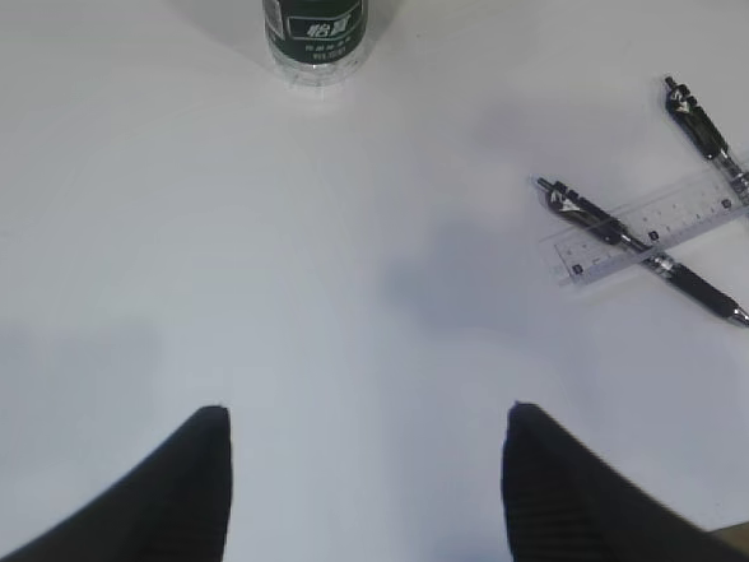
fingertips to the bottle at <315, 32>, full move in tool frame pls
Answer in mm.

Left by 26 mm / up by 78 mm / forward by 260 mm.

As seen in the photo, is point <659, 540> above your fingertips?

No.

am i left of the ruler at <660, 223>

Yes.

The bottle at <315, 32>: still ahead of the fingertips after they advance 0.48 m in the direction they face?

No.

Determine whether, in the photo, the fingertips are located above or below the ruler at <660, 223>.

Below.

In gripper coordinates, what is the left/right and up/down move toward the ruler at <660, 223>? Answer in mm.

Right by 177 mm / down by 28 mm.

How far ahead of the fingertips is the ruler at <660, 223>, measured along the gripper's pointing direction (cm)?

26.3 cm.

